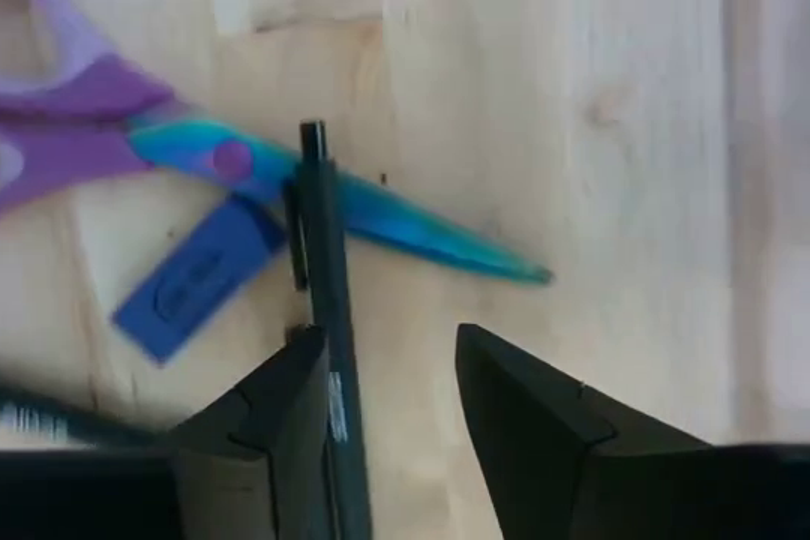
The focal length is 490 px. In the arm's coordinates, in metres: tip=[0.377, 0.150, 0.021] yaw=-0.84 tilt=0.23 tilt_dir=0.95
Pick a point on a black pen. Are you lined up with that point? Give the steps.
Black pen: at (324, 285)
Spot straight below the gripper: (399, 322)
Offset right in the picture: about -0.019 m
Offset up in the picture: about 0.013 m
Picture right, in the arm's axes = (cos(yaw), sin(yaw)) = (cos(-0.84), sin(-0.84)) = (0.667, -0.745)
Picture up, in the arm's axes = (-sin(yaw), cos(yaw)) = (0.745, 0.667)
Move = offset right * picture right + offset up * picture up = -0.019 * (0.667, -0.745) + 0.013 * (0.745, 0.667) = (-0.003, 0.023) m
New position = tip + move = (0.377, 0.150) + (-0.003, 0.023) = (0.374, 0.173) m
Distance to move = sqrt((-0.003)^2 + 0.023^2) = 0.023 m
Lined up (within 0.02 m)? 0.023 >= 0.02, so no
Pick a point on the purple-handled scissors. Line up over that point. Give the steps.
Purple-handled scissors: at (60, 120)
Spot straight below the gripper: (399, 322)
Offset right in the picture: about -0.084 m
Offset up in the picture: about 0.053 m
Picture right, in the arm's axes = (cos(yaw), sin(yaw)) = (cos(-0.84), sin(-0.84)) = (0.667, -0.745)
Picture up, in the arm's axes = (-sin(yaw), cos(yaw)) = (0.745, 0.667)
Move = offset right * picture right + offset up * picture up = -0.084 * (0.667, -0.745) + 0.053 * (0.745, 0.667) = (-0.017, 0.098) m
New position = tip + move = (0.377, 0.150) + (-0.017, 0.098) = (0.360, 0.248) m
Distance to move = sqrt((-0.017)^2 + 0.098^2) = 0.099 m
Already lined up (within 0.02 m)? 0.099 >= 0.02, so no
